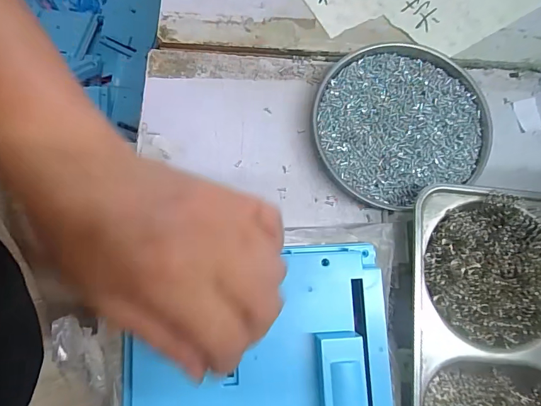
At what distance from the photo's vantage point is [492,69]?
32.7 cm

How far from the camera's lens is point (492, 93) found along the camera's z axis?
32.6 cm

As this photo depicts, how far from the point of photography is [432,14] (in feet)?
1.07

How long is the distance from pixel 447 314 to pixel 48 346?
0.33 meters

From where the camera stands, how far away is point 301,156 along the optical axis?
0.31 m

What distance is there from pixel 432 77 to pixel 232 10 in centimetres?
17.7

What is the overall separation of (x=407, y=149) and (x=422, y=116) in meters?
0.03

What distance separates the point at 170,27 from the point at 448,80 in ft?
0.78

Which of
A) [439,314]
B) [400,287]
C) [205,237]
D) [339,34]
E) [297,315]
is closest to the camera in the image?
[205,237]

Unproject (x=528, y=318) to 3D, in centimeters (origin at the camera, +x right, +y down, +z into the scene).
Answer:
(17.1, 7.6, 24.8)

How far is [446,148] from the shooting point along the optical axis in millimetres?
297

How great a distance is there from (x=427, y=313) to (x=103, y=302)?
0.20 metres

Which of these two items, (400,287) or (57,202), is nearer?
(57,202)

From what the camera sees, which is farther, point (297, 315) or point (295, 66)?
point (295, 66)

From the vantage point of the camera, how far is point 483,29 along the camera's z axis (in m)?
0.33

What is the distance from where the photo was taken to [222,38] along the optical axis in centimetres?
31.6

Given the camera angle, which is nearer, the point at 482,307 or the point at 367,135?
the point at 482,307

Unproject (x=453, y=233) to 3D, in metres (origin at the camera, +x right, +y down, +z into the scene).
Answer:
(0.126, 0.021, 0.257)

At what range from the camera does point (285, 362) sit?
21.8cm

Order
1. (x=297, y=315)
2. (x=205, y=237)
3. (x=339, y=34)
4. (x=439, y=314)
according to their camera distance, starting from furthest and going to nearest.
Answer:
1. (x=339, y=34)
2. (x=439, y=314)
3. (x=297, y=315)
4. (x=205, y=237)

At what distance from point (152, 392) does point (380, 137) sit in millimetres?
241

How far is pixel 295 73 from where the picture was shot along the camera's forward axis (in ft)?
1.06

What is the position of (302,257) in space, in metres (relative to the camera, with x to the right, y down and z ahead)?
(0.020, 0.033, 0.230)
